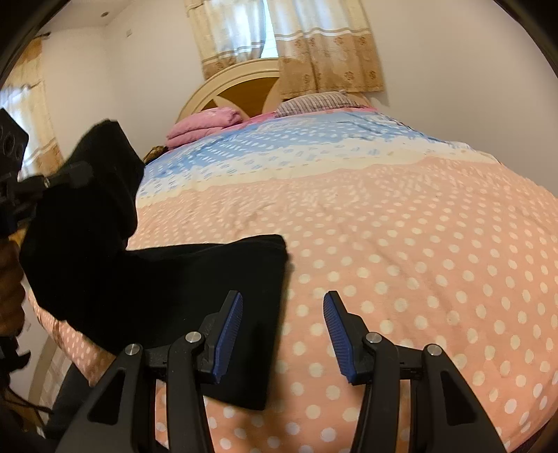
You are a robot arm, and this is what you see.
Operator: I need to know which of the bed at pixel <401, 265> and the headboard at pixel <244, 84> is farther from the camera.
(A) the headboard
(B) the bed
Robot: A
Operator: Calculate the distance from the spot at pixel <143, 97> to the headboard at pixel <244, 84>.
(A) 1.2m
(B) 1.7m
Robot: A
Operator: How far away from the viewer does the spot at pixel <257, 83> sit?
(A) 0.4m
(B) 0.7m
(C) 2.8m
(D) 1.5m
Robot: D
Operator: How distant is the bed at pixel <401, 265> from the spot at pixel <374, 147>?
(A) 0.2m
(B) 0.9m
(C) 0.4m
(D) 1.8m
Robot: C
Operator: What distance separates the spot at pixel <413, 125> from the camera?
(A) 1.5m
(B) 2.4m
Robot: A
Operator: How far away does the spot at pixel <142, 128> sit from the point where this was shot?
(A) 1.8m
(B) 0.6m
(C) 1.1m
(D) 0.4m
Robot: A
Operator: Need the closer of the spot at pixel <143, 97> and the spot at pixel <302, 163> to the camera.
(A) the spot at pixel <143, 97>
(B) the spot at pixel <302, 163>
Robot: B
